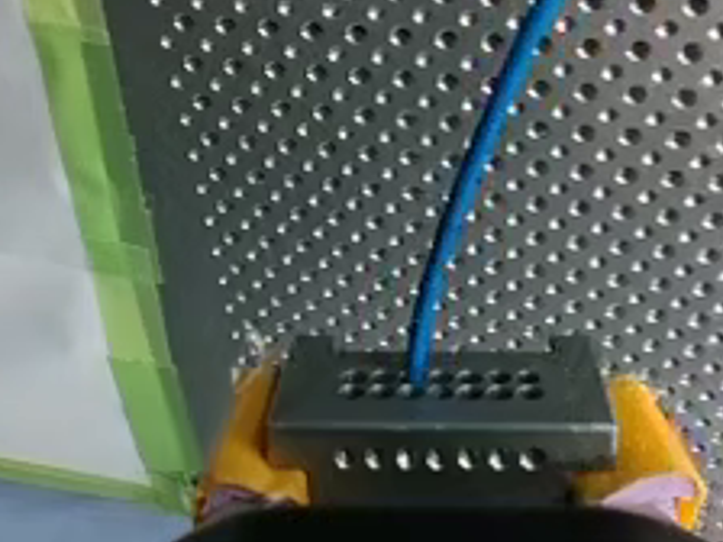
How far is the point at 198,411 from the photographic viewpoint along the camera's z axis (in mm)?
619

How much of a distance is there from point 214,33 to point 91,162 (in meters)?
0.113

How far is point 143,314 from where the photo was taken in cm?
57.4

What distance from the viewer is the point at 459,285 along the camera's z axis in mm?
496

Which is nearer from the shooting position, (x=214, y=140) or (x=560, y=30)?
(x=560, y=30)

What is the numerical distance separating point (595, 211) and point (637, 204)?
0.064 feet

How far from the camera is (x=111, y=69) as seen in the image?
0.471m

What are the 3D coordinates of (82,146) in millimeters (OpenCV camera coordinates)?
(-142, -63, 507)

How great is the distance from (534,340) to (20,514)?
46.7cm

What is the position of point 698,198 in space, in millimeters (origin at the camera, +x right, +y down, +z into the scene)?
(152, -33, 428)

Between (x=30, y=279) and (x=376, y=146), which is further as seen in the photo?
(x=30, y=279)

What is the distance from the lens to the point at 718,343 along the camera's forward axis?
0.472 meters

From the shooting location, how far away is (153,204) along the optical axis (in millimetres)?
519

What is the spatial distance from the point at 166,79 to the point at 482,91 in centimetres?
15.2

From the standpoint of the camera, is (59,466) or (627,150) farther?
(59,466)

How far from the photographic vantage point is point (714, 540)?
562mm

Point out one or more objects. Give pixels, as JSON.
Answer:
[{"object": "connector", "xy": [443, 398]}]

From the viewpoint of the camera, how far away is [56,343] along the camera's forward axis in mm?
616
